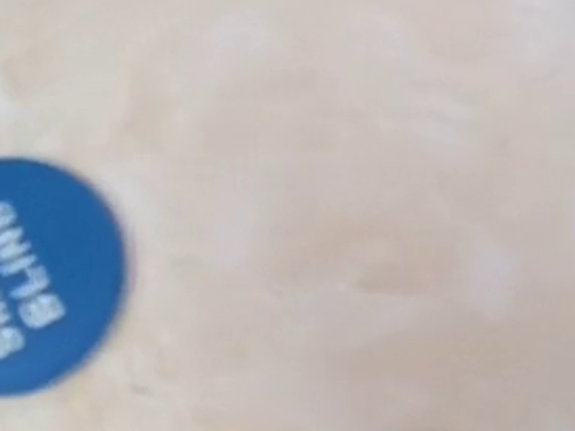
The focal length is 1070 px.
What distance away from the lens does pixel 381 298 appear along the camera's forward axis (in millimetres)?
212

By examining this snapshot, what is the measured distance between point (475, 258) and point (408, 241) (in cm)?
1.4

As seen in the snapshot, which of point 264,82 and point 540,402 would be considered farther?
point 264,82

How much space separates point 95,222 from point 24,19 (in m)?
0.05

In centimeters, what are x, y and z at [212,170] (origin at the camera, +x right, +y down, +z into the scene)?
(-1.5, -0.9, 22.1)

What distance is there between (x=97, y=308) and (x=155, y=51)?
0.191ft

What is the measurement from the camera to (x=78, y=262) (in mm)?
213

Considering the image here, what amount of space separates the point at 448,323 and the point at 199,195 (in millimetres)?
57

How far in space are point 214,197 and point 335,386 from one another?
0.151ft

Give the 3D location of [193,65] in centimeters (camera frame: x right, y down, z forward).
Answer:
(-2.0, -3.2, 23.0)

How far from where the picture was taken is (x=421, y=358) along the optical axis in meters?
0.21

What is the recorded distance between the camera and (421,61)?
9.05 inches

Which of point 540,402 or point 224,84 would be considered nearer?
point 540,402

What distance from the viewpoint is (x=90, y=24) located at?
233 mm

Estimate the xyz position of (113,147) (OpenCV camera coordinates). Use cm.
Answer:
(-3.6, -1.4, 22.3)

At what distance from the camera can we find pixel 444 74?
229 millimetres

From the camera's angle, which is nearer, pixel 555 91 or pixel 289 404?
pixel 289 404

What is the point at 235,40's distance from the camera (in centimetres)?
23.2

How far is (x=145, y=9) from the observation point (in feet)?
0.77

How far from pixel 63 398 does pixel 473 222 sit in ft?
0.29

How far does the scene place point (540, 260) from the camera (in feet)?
0.70
